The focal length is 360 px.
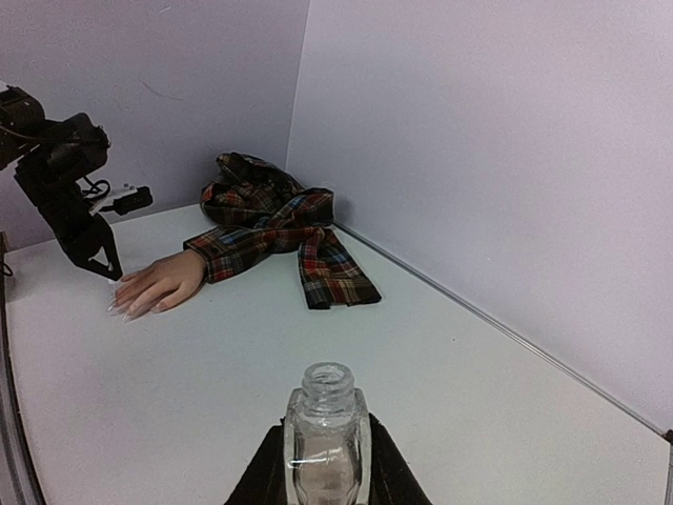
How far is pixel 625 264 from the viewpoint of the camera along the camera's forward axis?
0.453 meters

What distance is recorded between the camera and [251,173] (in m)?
0.829

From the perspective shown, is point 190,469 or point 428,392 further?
point 428,392

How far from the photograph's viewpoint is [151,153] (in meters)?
0.714

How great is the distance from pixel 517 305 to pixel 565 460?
1.017 feet

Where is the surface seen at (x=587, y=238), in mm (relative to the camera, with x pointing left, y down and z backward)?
(-427, -25, -495)

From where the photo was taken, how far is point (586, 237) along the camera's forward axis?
0.496 m

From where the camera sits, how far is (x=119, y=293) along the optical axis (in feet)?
1.594

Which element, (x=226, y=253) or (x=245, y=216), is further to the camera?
(x=245, y=216)

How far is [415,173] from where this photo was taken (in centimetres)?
71.2

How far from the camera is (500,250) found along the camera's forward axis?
62.1 cm

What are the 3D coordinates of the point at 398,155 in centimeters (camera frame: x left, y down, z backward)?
(-14.5, -20.5, -73.2)

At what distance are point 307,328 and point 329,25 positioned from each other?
27.66 inches

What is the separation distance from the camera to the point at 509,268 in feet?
2.015

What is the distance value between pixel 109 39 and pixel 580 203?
89.7cm

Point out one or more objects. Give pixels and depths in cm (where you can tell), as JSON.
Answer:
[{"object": "small clear bottle", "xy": [327, 426]}, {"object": "plaid shirt", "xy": [276, 216], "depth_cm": 73.2}]

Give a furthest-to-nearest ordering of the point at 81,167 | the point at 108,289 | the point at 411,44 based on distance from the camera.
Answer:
the point at 411,44 > the point at 108,289 > the point at 81,167

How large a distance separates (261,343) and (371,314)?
197mm
